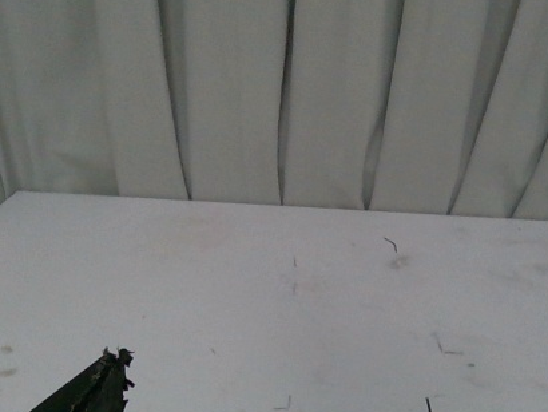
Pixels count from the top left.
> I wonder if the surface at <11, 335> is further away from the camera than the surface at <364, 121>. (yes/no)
no
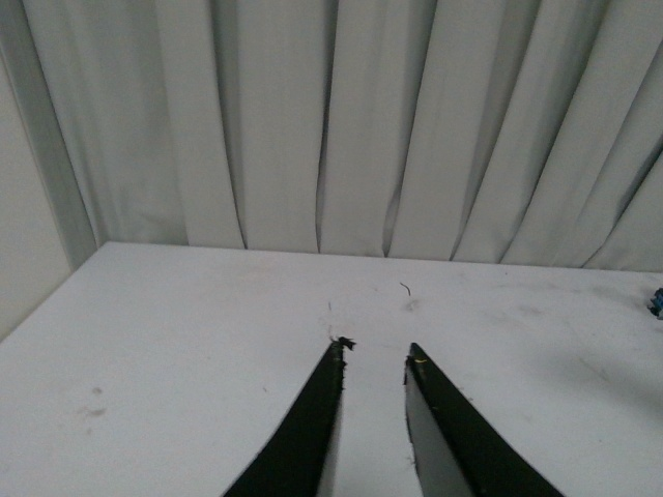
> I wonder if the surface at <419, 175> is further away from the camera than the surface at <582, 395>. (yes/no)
yes
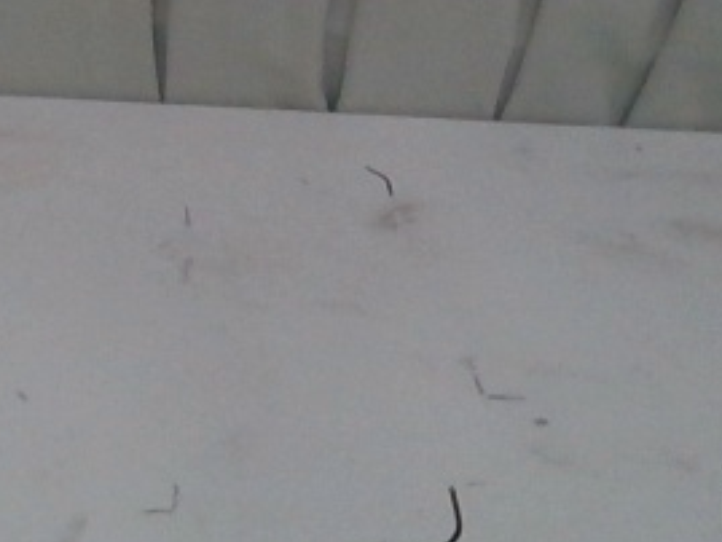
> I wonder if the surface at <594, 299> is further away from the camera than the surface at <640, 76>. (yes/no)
no
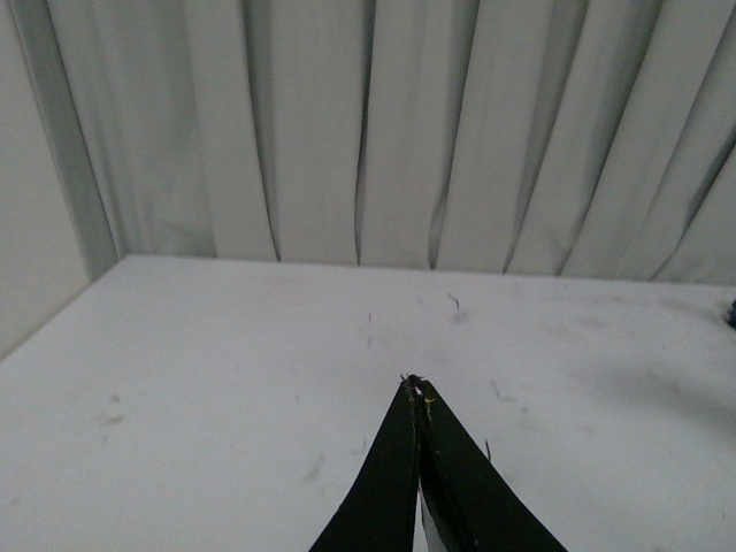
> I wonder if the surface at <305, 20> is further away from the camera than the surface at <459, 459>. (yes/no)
yes
